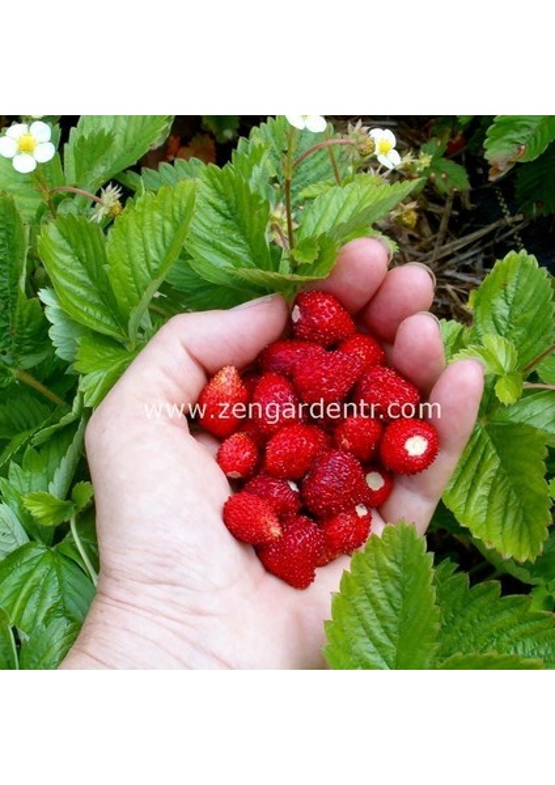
Measured across, the red strawberry at (295,552) comes to 2 cm.
